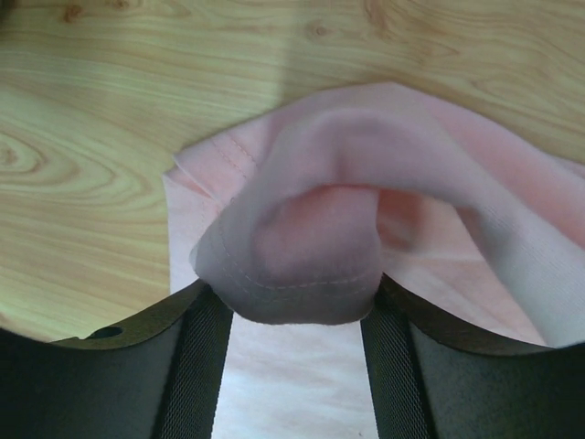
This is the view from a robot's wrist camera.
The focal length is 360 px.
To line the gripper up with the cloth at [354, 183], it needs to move 1.9 centimetres to the right.
